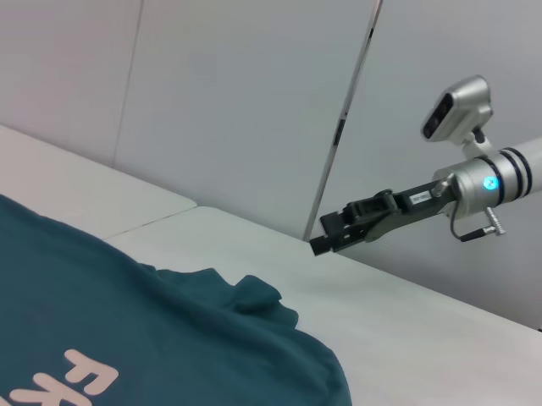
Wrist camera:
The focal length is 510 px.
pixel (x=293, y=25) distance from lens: 80.9 centimetres
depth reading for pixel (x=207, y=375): 43.5 centimetres
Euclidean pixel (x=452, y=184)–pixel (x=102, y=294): 38.5 centimetres
